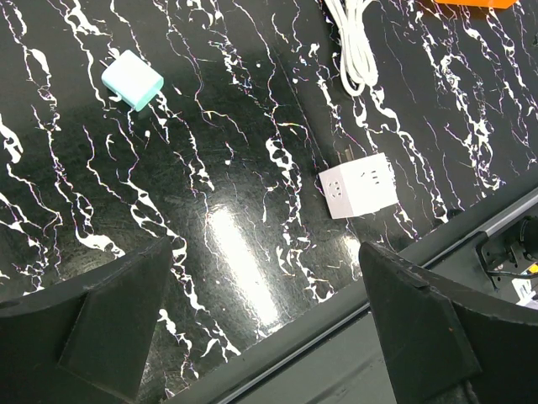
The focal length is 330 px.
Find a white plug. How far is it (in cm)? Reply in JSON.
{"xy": [359, 187], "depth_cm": 35.2}
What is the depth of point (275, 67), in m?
0.399
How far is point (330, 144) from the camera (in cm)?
41.3
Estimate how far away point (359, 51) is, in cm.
40.3
